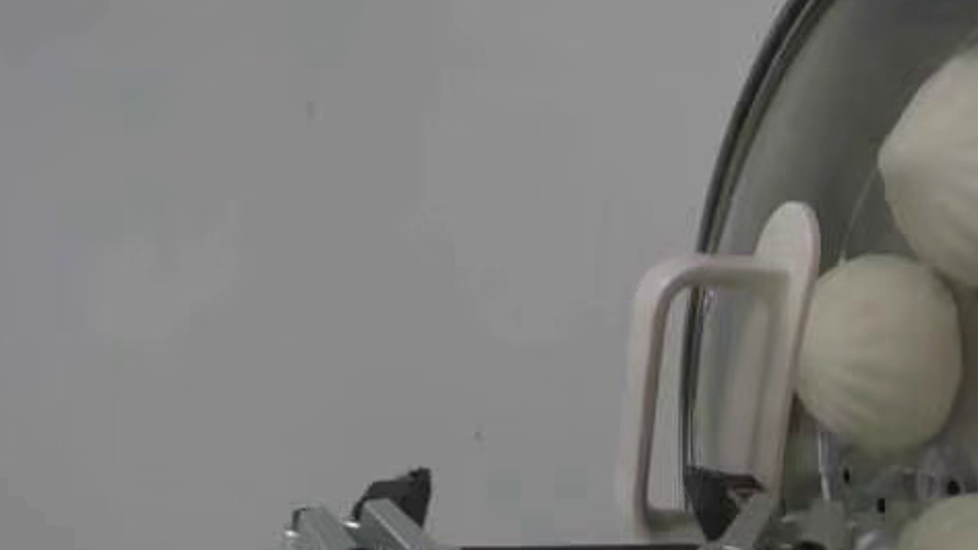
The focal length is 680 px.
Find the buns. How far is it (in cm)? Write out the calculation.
Position in the image: (877, 350)
Opposite edges: (861, 447), (904, 259)
Size in pixels = √((904 - 861)² + (447 - 259)²) = 193 px
True size ≈ 7.8 cm
Distance from the camera = focal length × true size / size in pixels = 680 × 7.8 / 193 = 27.5 cm
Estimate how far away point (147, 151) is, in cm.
46.5
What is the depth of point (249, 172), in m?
0.472
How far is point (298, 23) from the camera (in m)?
0.460
